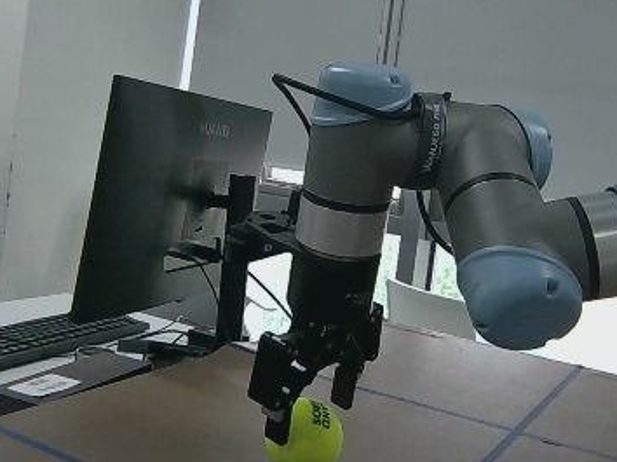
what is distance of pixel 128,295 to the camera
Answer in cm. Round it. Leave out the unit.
111
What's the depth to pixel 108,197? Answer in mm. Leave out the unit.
1020
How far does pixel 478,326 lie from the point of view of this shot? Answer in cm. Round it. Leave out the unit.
59
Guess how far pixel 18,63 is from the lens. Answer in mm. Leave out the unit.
2250
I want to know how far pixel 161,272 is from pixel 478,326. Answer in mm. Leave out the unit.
674
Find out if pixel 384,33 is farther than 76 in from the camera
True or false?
False.
